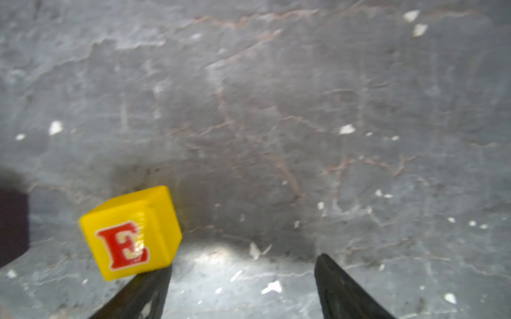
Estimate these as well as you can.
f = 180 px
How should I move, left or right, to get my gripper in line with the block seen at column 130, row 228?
I'd say left.
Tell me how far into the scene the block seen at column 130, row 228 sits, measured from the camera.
Maybe 7.1 cm.
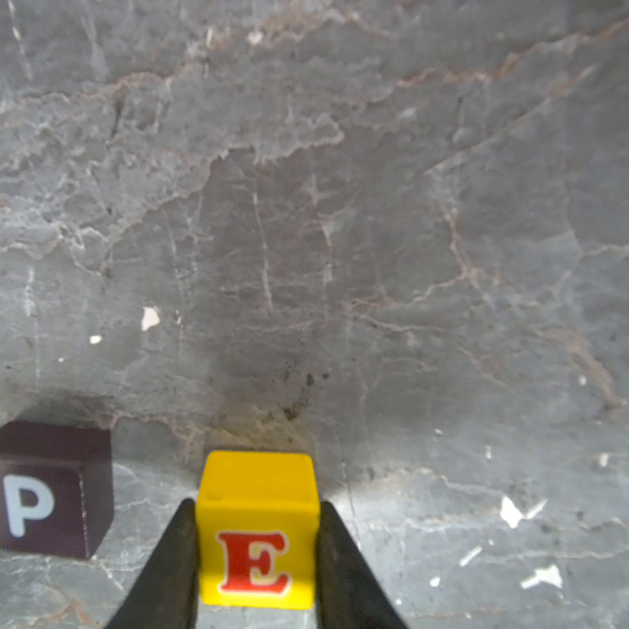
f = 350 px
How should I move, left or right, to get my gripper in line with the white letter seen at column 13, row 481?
I'd say left.
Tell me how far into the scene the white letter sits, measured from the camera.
Maybe 8.9 cm.
